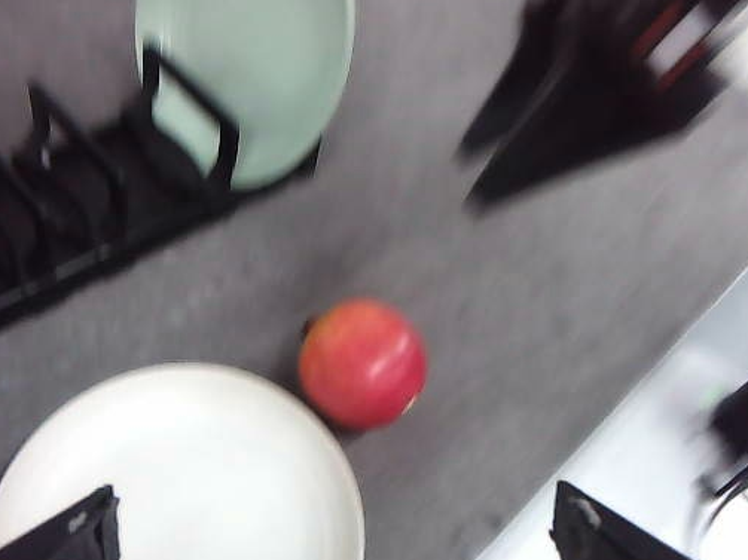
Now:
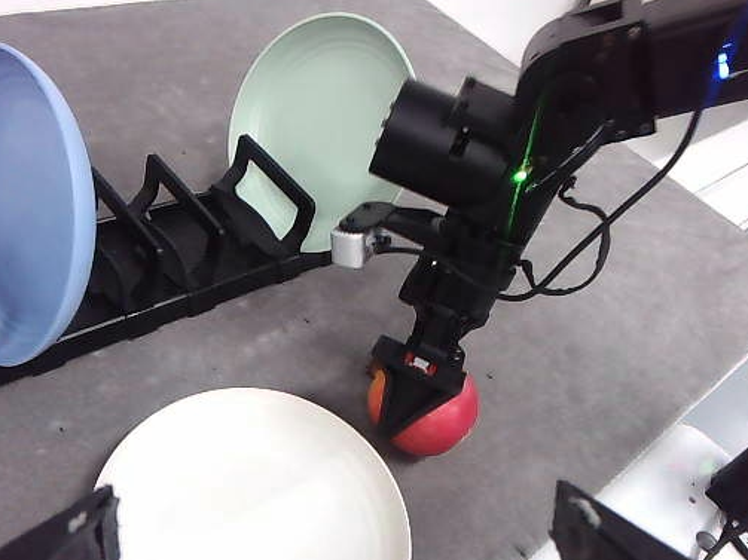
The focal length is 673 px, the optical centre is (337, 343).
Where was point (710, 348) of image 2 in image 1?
[719, 248]
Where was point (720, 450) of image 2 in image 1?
[724, 376]
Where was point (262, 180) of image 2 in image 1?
[180, 97]
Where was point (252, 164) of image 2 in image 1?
[164, 79]
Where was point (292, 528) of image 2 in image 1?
[230, 527]
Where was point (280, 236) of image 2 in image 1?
[207, 169]
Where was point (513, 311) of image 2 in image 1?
[490, 228]
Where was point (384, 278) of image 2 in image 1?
[337, 207]
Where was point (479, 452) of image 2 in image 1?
[448, 408]
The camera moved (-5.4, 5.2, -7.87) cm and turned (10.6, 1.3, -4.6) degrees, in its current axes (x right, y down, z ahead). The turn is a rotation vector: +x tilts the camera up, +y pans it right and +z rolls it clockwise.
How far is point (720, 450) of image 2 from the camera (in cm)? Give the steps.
Match in image 1: (724, 376)
Lens distortion: small
Without the rotation = (724, 376) rotated by (-10.6, -1.3, 4.6) degrees = (706, 533)
Disparity in y = 533 - 450 = 83 px
Pixels from centre = 533 - 343 = 190 px
Depth = (focal length * move down - pixels from centre * move ahead) / disparity = (673 * 5.2 - 190 * (-7.87)) / 83 = (3499.6 - (-1495.3)) / 83 = 4994.9 / 83 = 60.2 cm
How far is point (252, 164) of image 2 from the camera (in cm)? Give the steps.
Match in image 1: (164, 79)
Lens distortion: small
Without the rotation = (164, 79) rotated by (-10.6, -1.3, 4.6) degrees = (173, 201)
Disparity in x = 173 - 252 = -79 px
Pixels from centre = 173 - 337 = -164 px
Depth = (focal length * move right - pixels from centre * move ahead) / disparity = (673 * (-5.4) - (-164) * (-7.87)) / (-79) = (-3634.2 - 1290.68) / (-79) = -4924.88 / (-79) = 62.3 cm
